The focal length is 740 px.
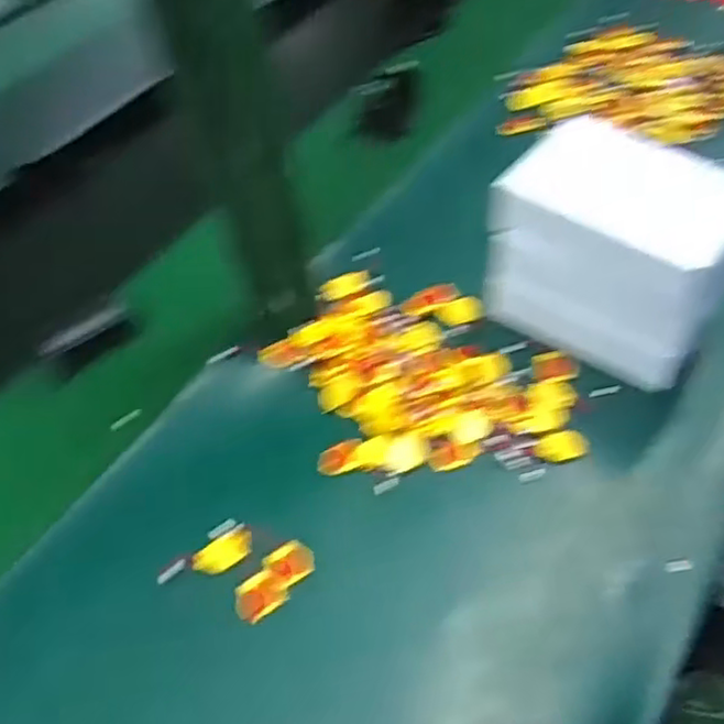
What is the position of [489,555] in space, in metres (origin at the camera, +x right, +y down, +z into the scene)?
(0.080, 0.122, 0.472)

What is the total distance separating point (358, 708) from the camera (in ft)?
1.54

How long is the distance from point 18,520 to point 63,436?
76 mm

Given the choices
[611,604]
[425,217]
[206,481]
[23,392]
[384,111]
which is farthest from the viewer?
[384,111]

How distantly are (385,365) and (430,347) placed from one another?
0.131 feet

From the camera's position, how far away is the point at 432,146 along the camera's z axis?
71.9 centimetres

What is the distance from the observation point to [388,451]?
48.9cm

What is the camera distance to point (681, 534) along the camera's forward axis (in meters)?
0.46

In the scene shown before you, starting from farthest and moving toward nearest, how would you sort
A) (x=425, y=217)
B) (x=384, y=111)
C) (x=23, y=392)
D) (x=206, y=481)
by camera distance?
(x=384, y=111)
(x=425, y=217)
(x=23, y=392)
(x=206, y=481)

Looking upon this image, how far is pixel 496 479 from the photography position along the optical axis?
483 millimetres

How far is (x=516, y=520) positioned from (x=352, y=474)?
0.358ft

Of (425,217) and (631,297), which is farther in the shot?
(425,217)

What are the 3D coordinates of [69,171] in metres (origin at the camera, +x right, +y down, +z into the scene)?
(-0.306, -0.200, 0.775)

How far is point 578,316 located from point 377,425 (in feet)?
0.51

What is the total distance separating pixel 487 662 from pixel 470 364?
196 mm

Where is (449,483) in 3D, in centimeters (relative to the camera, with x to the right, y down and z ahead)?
(5.7, 7.9, 48.7)

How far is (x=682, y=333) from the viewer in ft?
1.54

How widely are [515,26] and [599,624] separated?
0.67m

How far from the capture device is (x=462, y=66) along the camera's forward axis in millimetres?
808

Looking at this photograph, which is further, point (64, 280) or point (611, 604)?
point (64, 280)

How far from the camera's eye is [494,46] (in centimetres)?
82.6

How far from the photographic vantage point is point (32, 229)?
0.77 meters

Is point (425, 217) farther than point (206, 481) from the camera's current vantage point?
Yes
